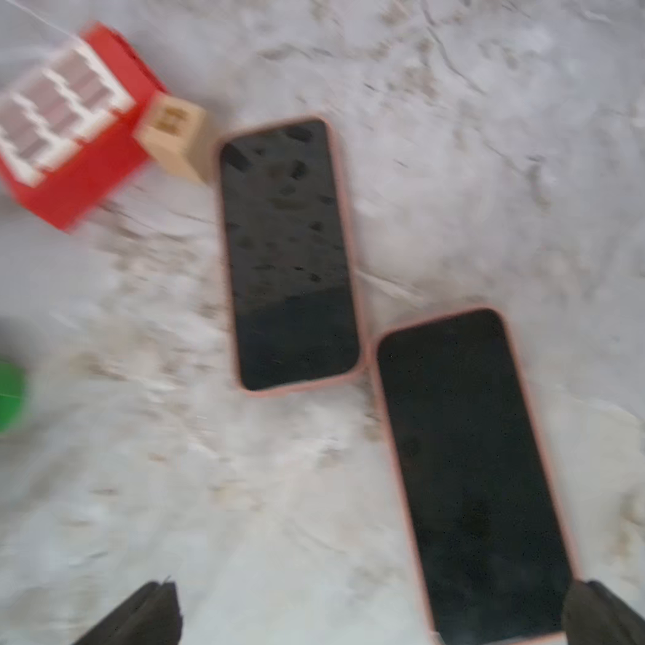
**Do you know how far the fingertips are from the pink-cased phone @ [348, 375]? Reply in plain English.**
0.129 m from the fingertips.

**Do you know how far the fingertips are from the wooden cube? Reply in plain English.**
0.239 m from the fingertips.

